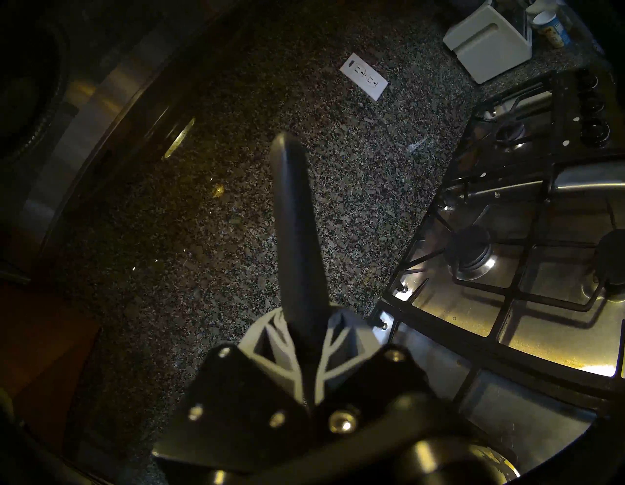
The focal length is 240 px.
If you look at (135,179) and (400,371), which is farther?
(135,179)

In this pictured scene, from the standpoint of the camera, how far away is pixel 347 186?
51.6 cm

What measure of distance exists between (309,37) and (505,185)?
508 mm

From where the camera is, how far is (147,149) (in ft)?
1.312

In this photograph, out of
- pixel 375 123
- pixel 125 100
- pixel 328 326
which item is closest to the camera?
pixel 328 326

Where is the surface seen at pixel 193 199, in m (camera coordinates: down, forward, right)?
(-0.076, 0.430, -0.213)

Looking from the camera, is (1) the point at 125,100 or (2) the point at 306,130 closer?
(1) the point at 125,100

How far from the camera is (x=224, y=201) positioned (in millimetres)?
445

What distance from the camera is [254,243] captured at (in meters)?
0.464

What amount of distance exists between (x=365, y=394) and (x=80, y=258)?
0.534 m

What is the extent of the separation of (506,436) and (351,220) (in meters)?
0.440

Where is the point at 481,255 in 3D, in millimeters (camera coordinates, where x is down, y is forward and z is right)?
(23, 337, 265)

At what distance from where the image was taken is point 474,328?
28.3cm

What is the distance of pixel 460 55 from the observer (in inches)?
22.53

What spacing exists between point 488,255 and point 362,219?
260 mm

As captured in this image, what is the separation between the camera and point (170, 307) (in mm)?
422

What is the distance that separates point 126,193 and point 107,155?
0.074 metres

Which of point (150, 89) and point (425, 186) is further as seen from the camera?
point (425, 186)

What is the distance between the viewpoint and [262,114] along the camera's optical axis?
1.507 ft

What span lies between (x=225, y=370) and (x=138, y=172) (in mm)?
465

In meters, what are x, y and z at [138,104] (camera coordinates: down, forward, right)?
(-0.238, 0.358, -0.296)

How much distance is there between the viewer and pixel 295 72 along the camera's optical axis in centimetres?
47.5

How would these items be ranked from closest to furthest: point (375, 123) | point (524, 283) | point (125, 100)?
point (524, 283), point (125, 100), point (375, 123)
